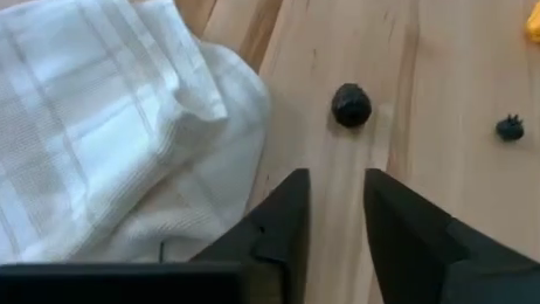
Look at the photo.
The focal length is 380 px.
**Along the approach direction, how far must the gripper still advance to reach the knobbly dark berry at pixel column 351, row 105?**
Something like 111 millimetres.

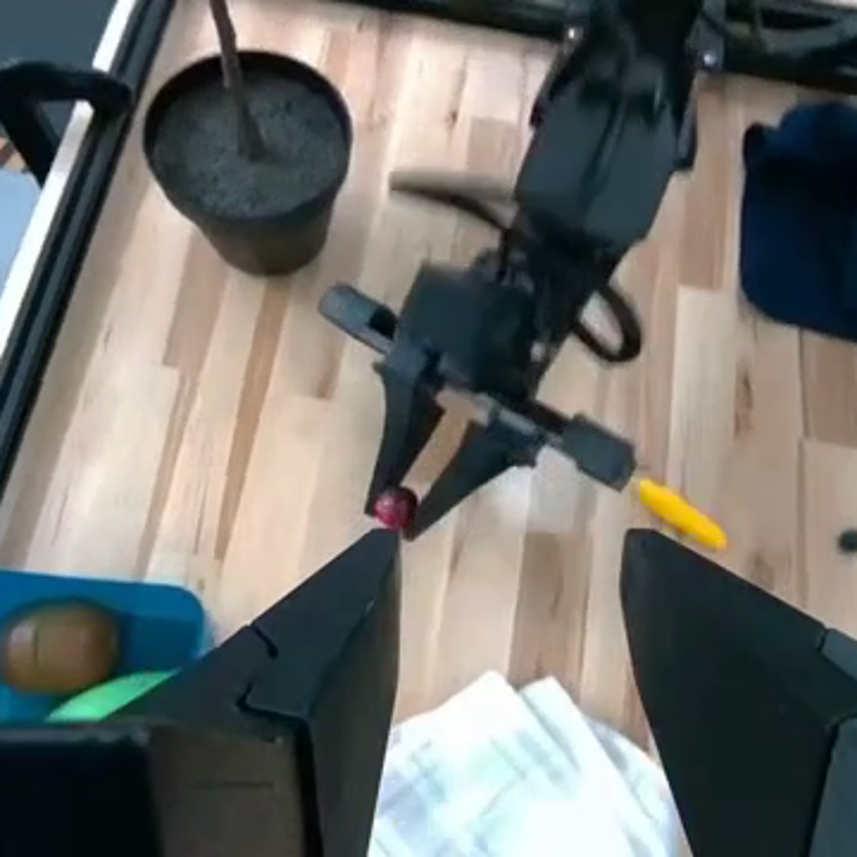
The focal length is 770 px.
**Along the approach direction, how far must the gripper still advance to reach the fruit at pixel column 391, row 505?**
Something like 267 millimetres.

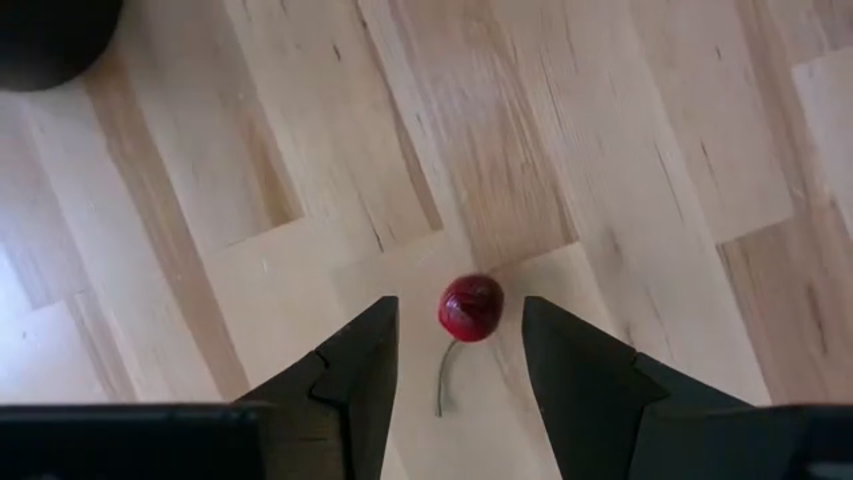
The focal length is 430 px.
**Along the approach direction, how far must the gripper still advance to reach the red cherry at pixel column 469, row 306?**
Something like 28 millimetres.

